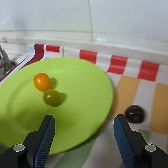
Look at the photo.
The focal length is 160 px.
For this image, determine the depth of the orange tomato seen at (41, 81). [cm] 26.8
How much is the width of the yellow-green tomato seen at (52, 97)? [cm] 2.9
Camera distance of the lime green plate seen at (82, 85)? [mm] 276
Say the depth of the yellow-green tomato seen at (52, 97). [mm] 243
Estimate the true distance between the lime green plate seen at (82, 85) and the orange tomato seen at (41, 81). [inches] 2.8
